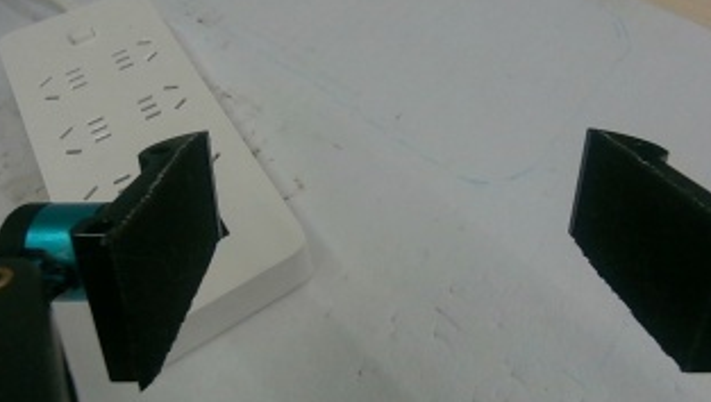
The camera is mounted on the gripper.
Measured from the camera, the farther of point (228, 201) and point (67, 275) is point (228, 201).
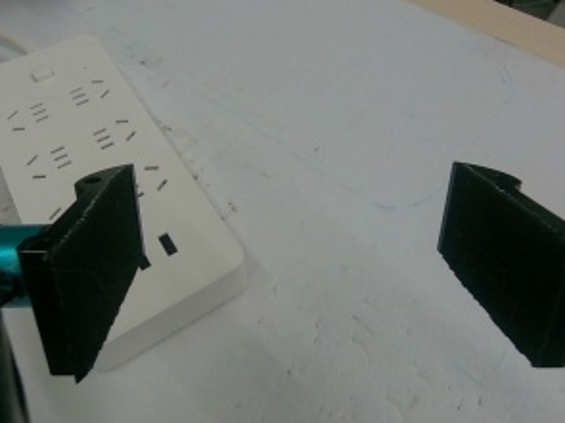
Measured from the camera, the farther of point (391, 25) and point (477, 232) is point (391, 25).
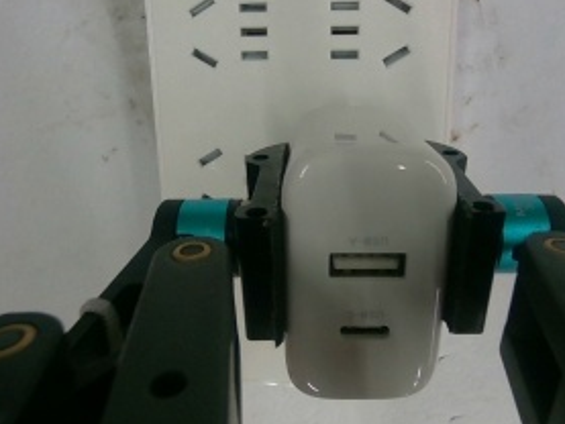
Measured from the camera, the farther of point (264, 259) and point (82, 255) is point (82, 255).
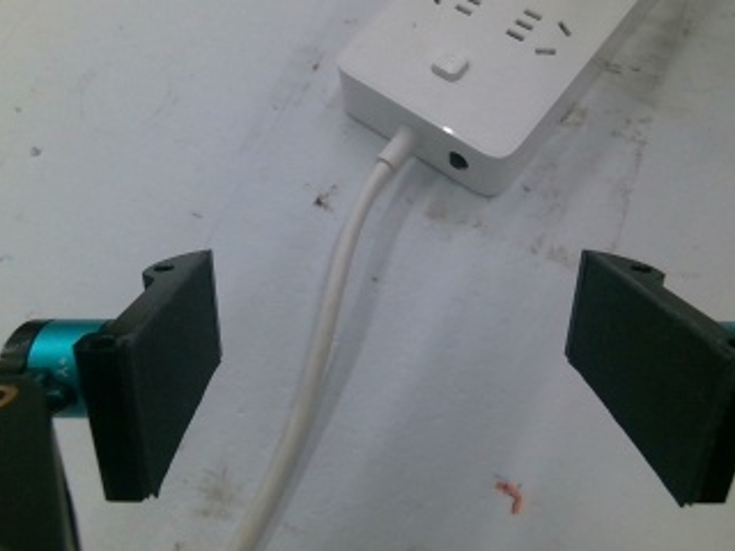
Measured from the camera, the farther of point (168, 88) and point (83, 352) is point (168, 88).
